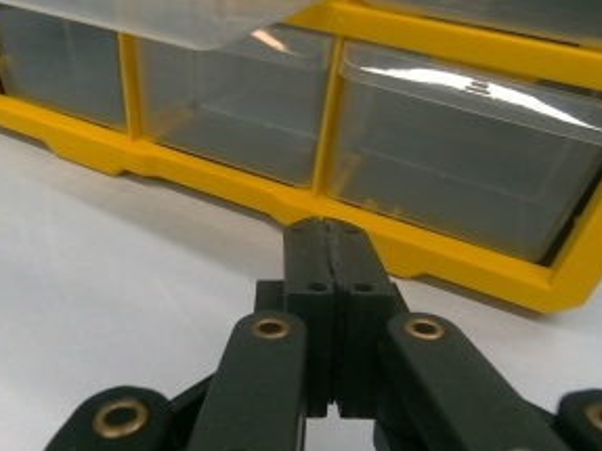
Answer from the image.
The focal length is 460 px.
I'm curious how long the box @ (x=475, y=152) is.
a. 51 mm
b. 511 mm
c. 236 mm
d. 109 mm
d. 109 mm
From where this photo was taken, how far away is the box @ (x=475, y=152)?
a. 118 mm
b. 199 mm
b. 199 mm
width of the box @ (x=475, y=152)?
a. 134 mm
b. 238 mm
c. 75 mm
c. 75 mm
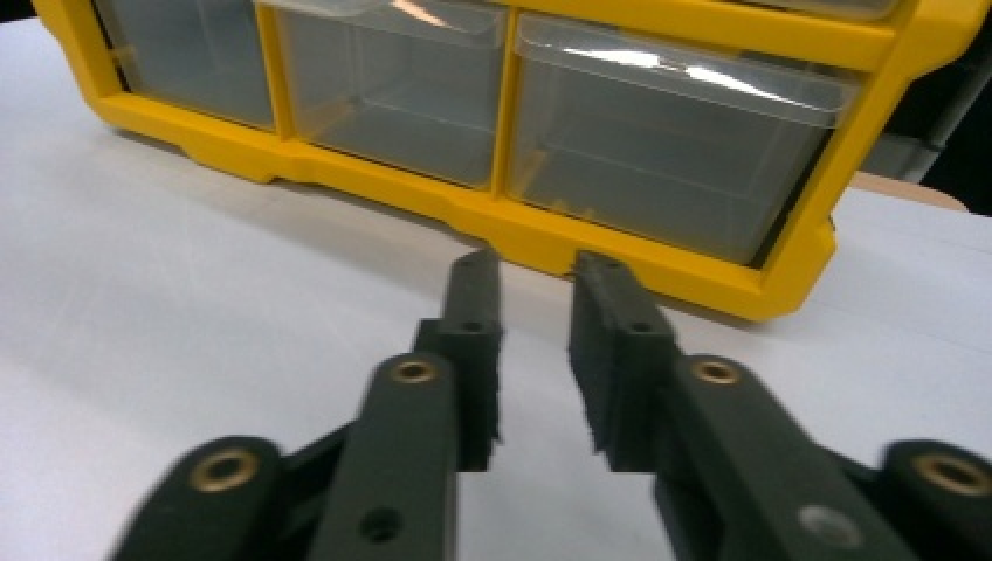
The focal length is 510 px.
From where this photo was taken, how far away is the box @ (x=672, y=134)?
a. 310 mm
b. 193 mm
b. 193 mm
